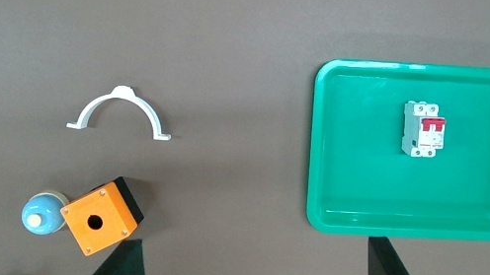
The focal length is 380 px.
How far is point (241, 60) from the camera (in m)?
0.57
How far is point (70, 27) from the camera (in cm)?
56.3
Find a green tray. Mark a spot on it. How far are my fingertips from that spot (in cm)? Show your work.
Where the fingertips would meet: pixel (255, 244), depth ≈ 16.4 cm
Green tray: pixel (369, 190), depth ≈ 59.5 cm
Forward = object depth - fingertip depth = 59.5 - 16.4 = 43.1 cm
Right of the fingertips ≈ 14.9 cm
Down from the fingertips ≈ 7.3 cm
Distance = √(forward² + right² + down²) = √(43.1² + 14.9² + 7.3²) = 46.2 cm
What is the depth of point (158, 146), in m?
0.58
